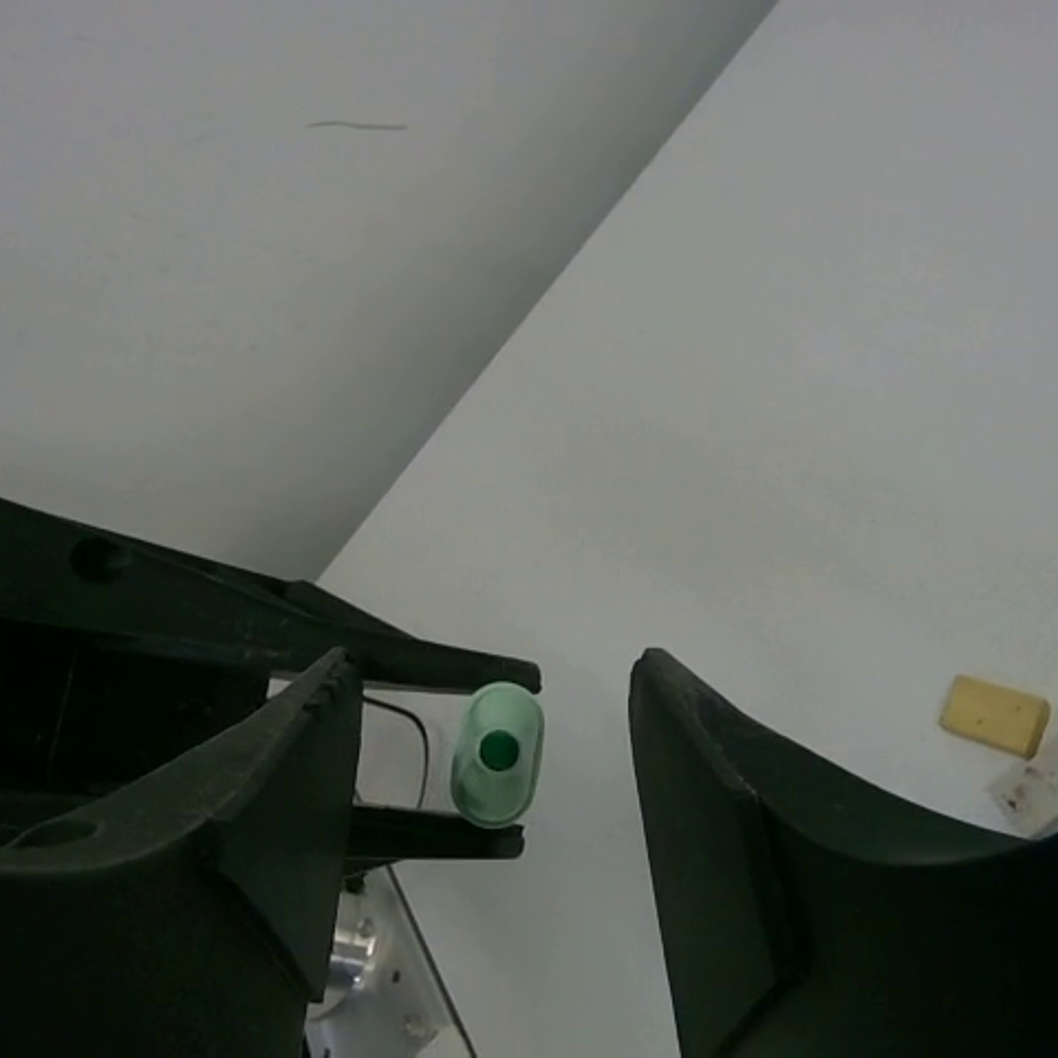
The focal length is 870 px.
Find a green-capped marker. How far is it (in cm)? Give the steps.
Location: (503, 728)
Edges: (485, 824), (509, 683)
Size in the image = √((509 − 485)² + (824 − 683)²) = 143 px
Physical size ≈ 2.4 cm
Distance = focal length × physical size / size in the image = 870 × 2.4 / 143 = 14.6 cm
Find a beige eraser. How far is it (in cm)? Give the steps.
Location: (1003, 717)
Edges: (985, 744), (1004, 687)
Size in the image = √((1004 − 985)² + (744 − 687)²) = 60 px
Physical size ≈ 2.2 cm
Distance = focal length × physical size / size in the image = 870 × 2.2 / 60 = 31.9 cm
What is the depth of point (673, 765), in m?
0.106
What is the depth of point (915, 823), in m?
0.075
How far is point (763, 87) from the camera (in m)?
0.610
